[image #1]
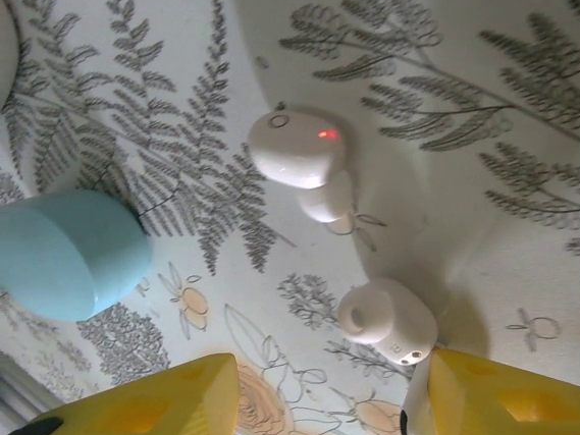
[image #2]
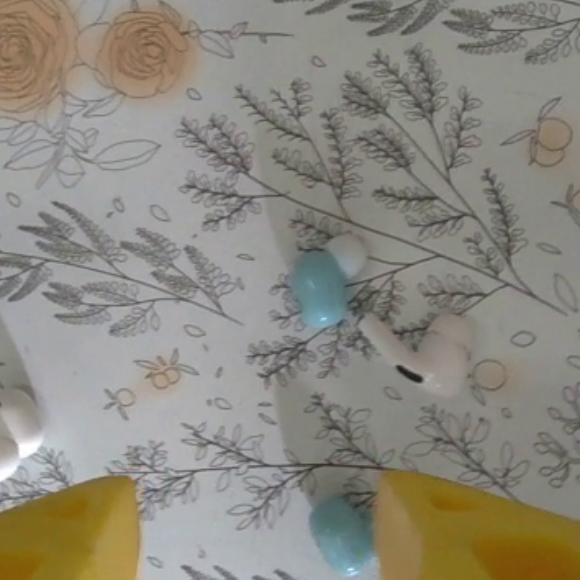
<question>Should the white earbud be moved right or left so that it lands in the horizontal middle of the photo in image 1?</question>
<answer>Left.</answer>
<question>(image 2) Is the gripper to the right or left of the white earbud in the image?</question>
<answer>Right.</answer>
